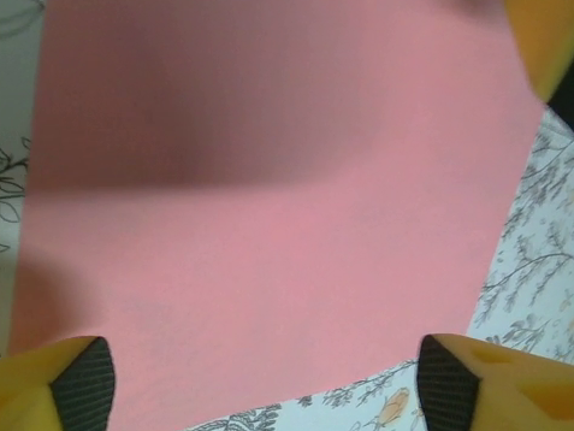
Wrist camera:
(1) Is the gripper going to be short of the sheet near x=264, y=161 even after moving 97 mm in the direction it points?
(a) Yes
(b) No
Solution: b
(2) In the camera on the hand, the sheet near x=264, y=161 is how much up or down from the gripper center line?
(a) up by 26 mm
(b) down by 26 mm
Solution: a
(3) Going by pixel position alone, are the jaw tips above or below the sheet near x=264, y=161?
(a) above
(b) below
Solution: b
